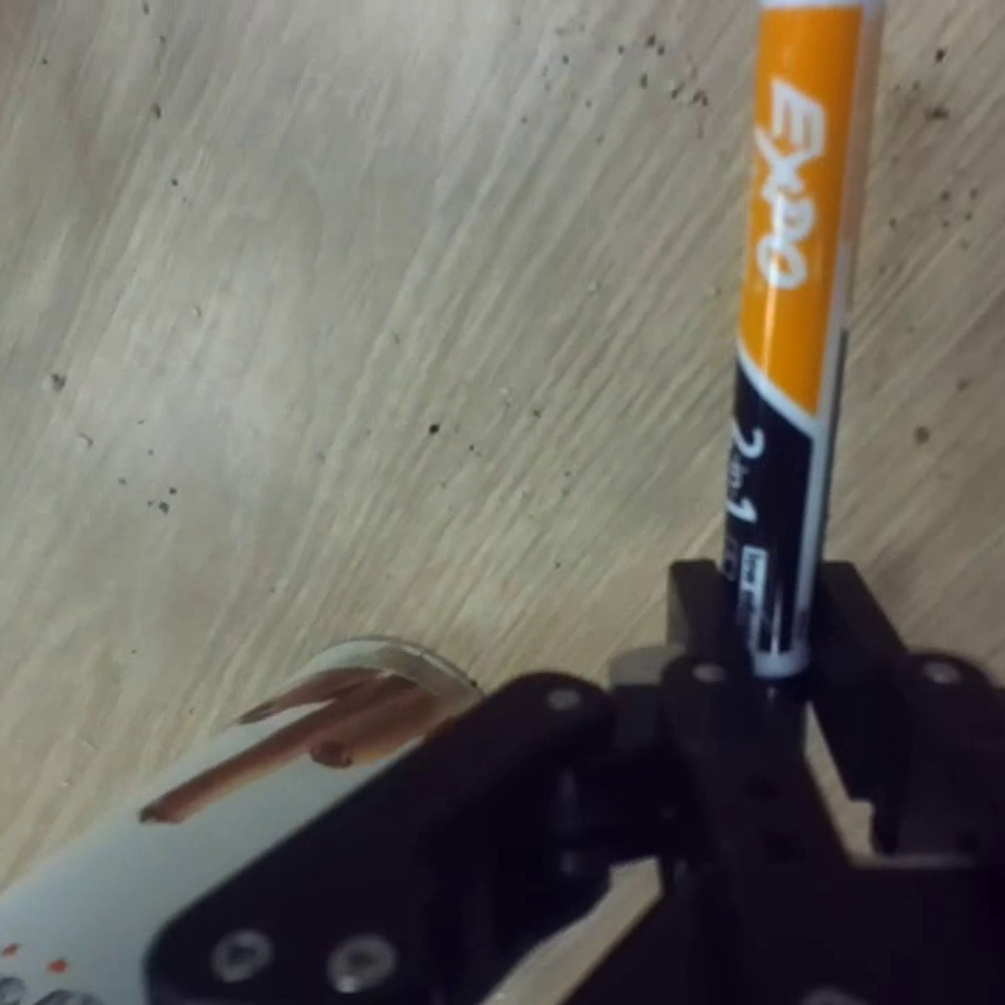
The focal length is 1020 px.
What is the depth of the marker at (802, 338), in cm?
13.2
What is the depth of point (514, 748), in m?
0.110
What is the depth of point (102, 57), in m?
0.245
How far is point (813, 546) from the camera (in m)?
0.146
